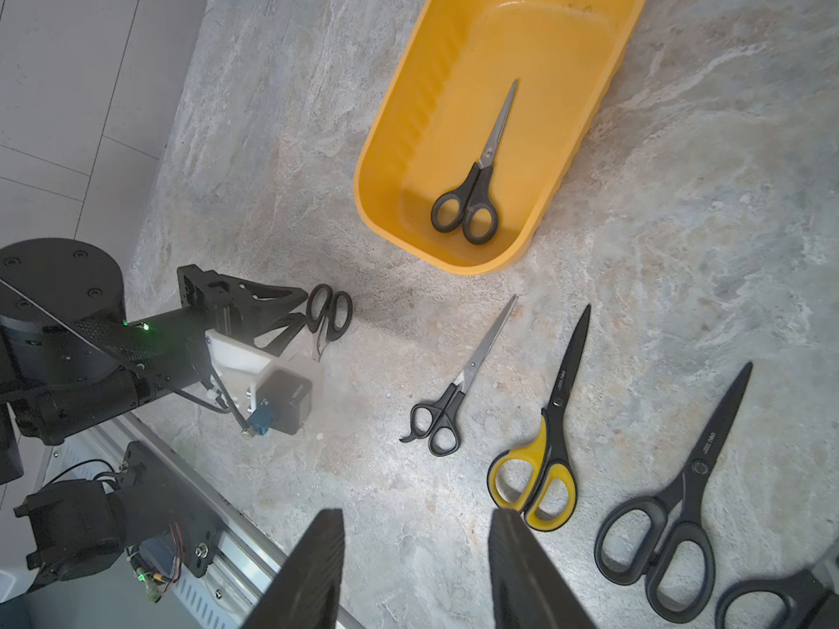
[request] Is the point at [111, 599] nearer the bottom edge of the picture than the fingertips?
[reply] Yes.
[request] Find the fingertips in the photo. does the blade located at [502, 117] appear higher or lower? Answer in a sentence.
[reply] In the photo, the blade located at [502, 117] appears higher than the fingertips.
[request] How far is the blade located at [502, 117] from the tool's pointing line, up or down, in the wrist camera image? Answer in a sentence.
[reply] To bring the jaws onto the blade located at [502, 117] vertically in the wrist view, the gripper should travel 0.074 m up.
